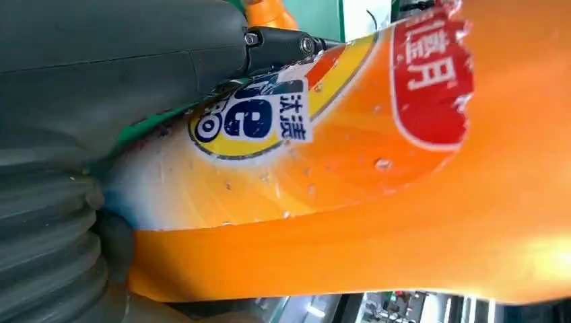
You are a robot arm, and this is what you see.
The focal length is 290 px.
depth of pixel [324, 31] Around 67.6 centimetres.
